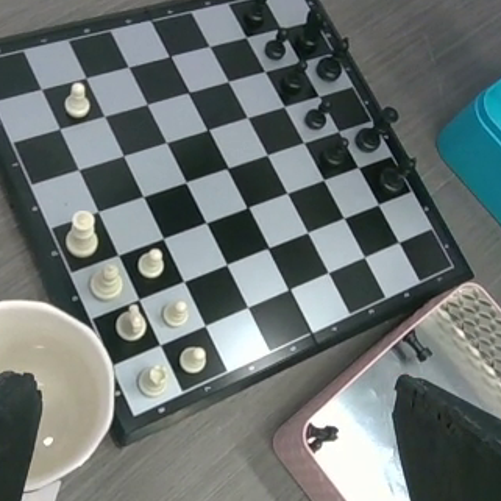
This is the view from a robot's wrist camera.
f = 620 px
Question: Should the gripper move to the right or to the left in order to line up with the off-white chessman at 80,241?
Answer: Left

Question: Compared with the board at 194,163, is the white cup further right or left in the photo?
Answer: Left

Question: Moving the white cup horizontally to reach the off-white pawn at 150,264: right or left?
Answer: Right

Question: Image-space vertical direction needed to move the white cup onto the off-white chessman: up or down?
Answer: Up

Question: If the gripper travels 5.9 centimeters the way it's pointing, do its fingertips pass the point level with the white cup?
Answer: No

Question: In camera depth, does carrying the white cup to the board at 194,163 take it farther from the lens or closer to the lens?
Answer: Farther

